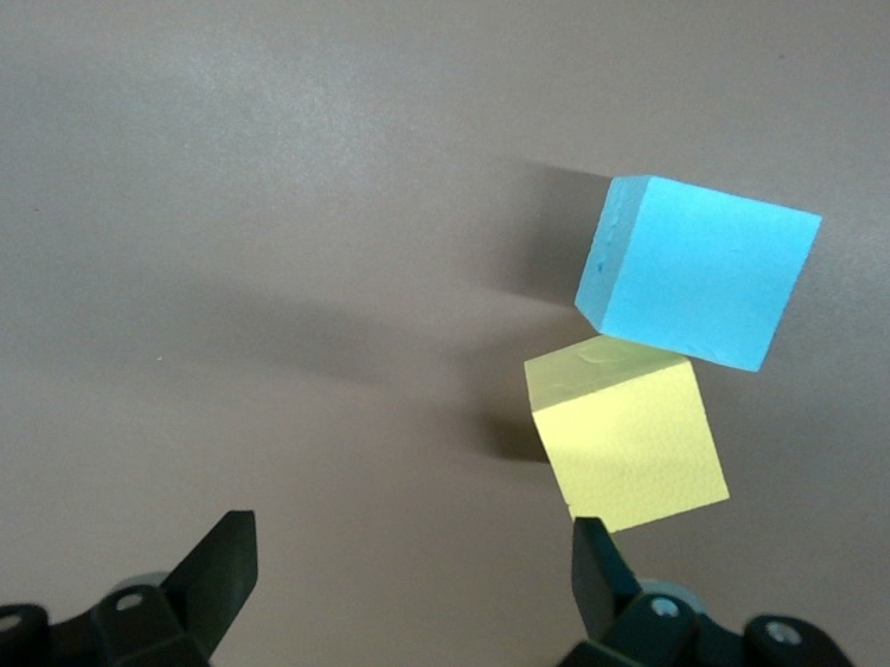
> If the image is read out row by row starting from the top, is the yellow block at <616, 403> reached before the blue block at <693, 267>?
no
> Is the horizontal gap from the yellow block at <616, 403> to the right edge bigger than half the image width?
no
